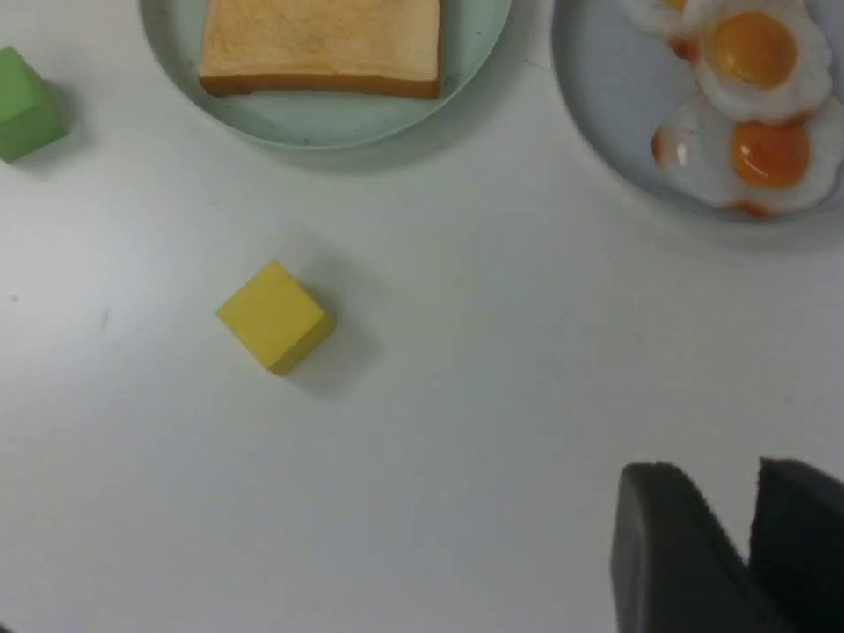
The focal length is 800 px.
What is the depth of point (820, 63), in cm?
38.5
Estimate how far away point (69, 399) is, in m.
0.377
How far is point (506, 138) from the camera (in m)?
0.394
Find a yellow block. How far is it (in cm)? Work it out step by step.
Pixel: (278, 322)
Edges: (243, 287), (309, 352)
Apparent size = sqrt((309 - 243)^2 + (352 - 287)^2) = 93 px
Real size ≈ 4.2 cm
Depth = focal length * real size / apparent size = 800 * 4.2 / 93 = 36.1 cm
